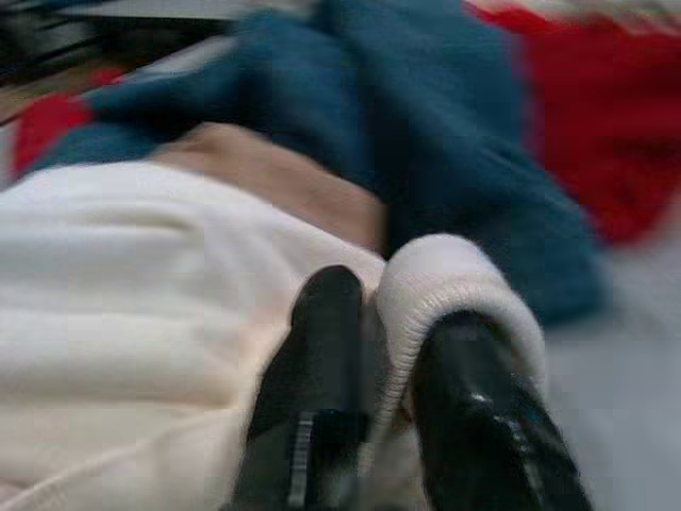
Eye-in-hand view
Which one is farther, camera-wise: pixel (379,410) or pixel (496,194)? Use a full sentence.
Between pixel (379,410) and pixel (496,194), the one lying at greater depth is pixel (496,194).
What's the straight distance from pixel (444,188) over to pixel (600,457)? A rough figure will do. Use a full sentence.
Going straight from pixel (444,188) to pixel (600,457) covers 107 millimeters.
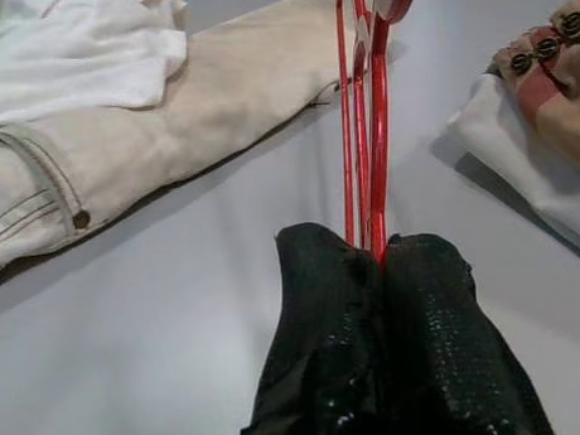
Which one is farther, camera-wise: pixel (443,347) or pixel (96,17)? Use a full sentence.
Between pixel (443,347) and pixel (96,17), the one lying at greater depth is pixel (96,17).
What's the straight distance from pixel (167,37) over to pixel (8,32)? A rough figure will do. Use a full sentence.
Going straight from pixel (167,37) to pixel (8,32) covers 89 millimeters.
